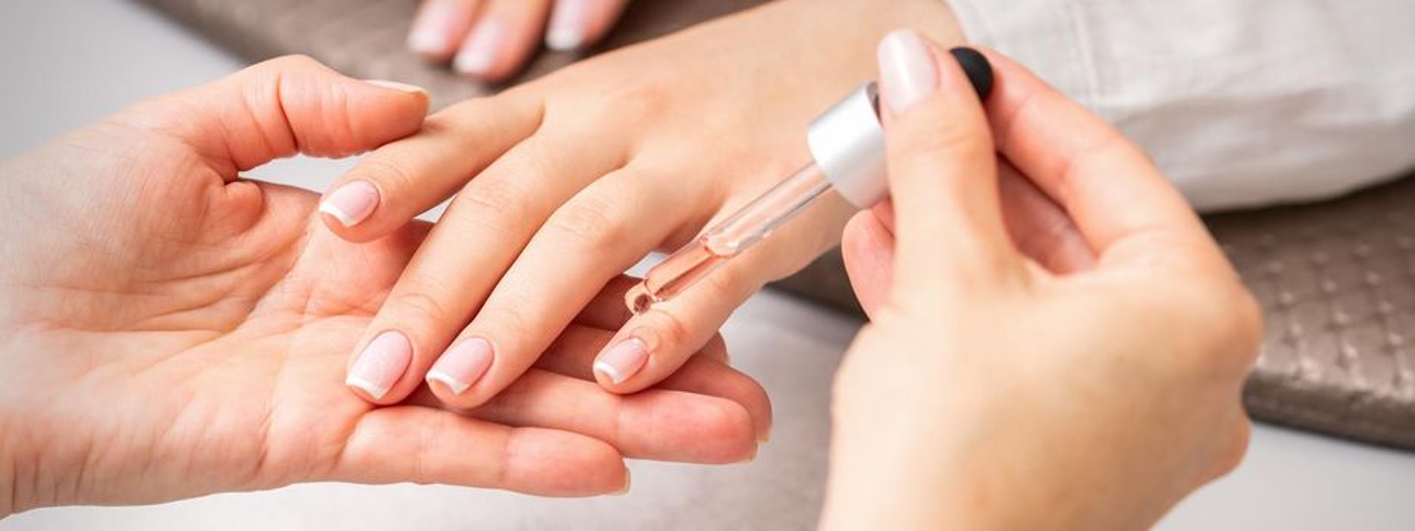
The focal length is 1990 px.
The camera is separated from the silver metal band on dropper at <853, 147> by 38 centimeters.
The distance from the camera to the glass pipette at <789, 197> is 41 centimeters.
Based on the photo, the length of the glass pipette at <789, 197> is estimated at 8 centimeters.
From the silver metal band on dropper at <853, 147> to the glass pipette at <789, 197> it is 3 centimeters.
